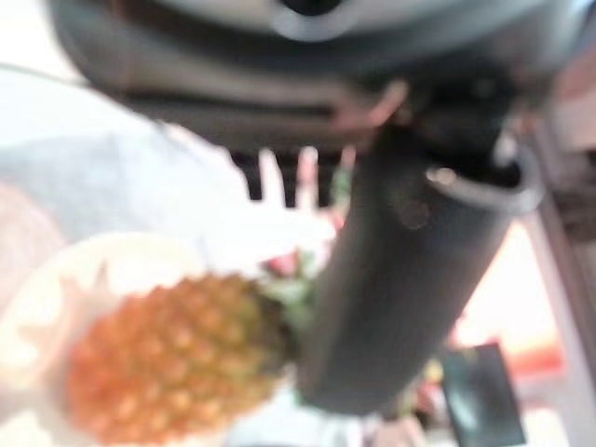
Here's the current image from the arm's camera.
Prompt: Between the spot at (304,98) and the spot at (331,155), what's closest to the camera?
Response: the spot at (304,98)

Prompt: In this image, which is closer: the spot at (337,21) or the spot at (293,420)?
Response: the spot at (337,21)

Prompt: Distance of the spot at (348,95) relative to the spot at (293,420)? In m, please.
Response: ~0.434 meters

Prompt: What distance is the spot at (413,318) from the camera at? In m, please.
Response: ~0.062 meters

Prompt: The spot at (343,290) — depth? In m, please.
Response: ~0.066 meters

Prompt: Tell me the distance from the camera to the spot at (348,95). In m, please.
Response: ~0.049 meters

